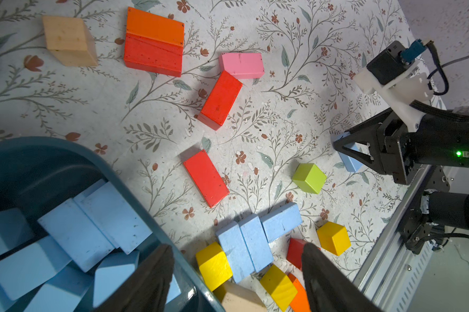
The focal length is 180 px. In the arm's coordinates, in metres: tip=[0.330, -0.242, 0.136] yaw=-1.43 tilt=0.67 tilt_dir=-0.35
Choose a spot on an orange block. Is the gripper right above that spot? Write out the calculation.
Orange block: at (155, 26)
Spot straight below the gripper: (205, 208)
Error right in the image ≈ -0.062 m
Error up in the image ≈ 0.192 m
Image right, in the arm's axes = (cos(yaw), sin(yaw)) = (cos(-1.43), sin(-1.43)) = (0.140, -0.990)
Image up, in the arm's axes = (-sin(yaw), cos(yaw)) = (0.990, 0.140)
Move = error right × image right + error up × image up = -0.062 × (0.140, -0.990) + 0.192 × (0.990, 0.140) = (0.181, 0.088) m
Target = tip + move = (0.330, -0.242) + (0.181, 0.088) = (0.511, -0.154) m
Distance to move = √(0.181² + 0.088²) = 0.201 m
Lined up (within 0.02 m)? 0.201 ≥ 0.02, so no
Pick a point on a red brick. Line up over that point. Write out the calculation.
Red brick: at (205, 177)
Spot straight below the gripper: (205, 208)
Error right in the image ≈ -0.002 m
Error up in the image ≈ 0.035 m
Image right, in the arm's axes = (cos(yaw), sin(yaw)) = (cos(-1.43), sin(-1.43)) = (0.140, -0.990)
Image up, in the arm's axes = (-sin(yaw), cos(yaw)) = (0.990, 0.140)
Move = error right × image right + error up × image up = -0.002 × (0.140, -0.990) + 0.035 × (0.990, 0.140) = (0.034, 0.007) m
Target = tip + move = (0.330, -0.242) + (0.034, 0.007) = (0.364, -0.235) m
Distance to move = √(0.034² + 0.007²) = 0.035 m
Lined up before moving (within 0.02 m)? 0.035 ≥ 0.02, so no
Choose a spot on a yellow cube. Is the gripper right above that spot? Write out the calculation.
Yellow cube: at (214, 265)
Spot straight below the gripper: (205, 208)
Error right in the image ≈ 0.008 m
Error up in the image ≈ -0.054 m
Image right, in the arm's axes = (cos(yaw), sin(yaw)) = (cos(-1.43), sin(-1.43)) = (0.140, -0.990)
Image up, in the arm's axes = (-sin(yaw), cos(yaw)) = (0.990, 0.140)
Move = error right × image right + error up × image up = 0.008 × (0.140, -0.990) + (-0.054) × (0.990, 0.140) = (-0.052, -0.015) m
Target = tip + move = (0.330, -0.242) + (-0.052, -0.015) = (0.278, -0.257) m
Distance to move = √((-0.052)² + (-0.015)²) = 0.054 m
Lined up (within 0.02 m)? 0.054 ≥ 0.02, so no
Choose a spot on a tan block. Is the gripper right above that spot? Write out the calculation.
Tan block: at (68, 41)
Spot straight below the gripper: (205, 208)
Error right in the image ≈ -0.128 m
Error up in the image ≈ 0.149 m
Image right, in the arm's axes = (cos(yaw), sin(yaw)) = (cos(-1.43), sin(-1.43)) = (0.140, -0.990)
Image up, in the arm's axes = (-sin(yaw), cos(yaw)) = (0.990, 0.140)
Move = error right × image right + error up × image up = -0.128 × (0.140, -0.990) + 0.149 × (0.990, 0.140) = (0.130, 0.148) m
Target = tip + move = (0.330, -0.242) + (0.130, 0.148) = (0.460, -0.094) m
Distance to move = √(0.130² + 0.148²) = 0.197 m
Lined up (within 0.02 m)? 0.197 ≥ 0.02, so no
